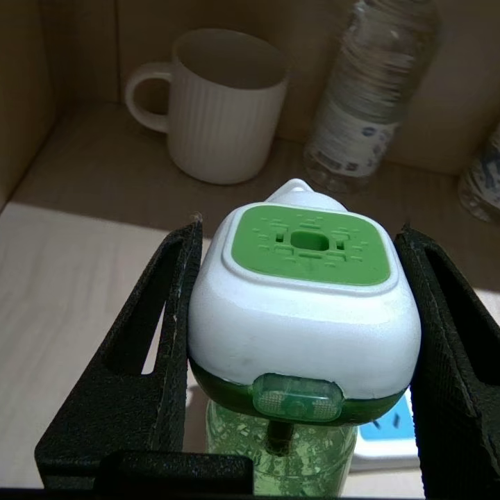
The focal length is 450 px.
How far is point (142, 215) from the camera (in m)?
0.349
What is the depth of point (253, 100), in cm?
32.9
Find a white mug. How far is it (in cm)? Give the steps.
Location: (234, 143)
Edge pixels: (128, 80), (276, 122)
Span in the image = sqrt((276 - 128)^2 + (122 - 80)^2) = 154 px
Actual span ≈ 11.8 cm
Distance = focal length * actual span / span in the image = 450 * 11.8 / 154 = 34.5 cm
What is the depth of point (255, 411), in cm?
8.1
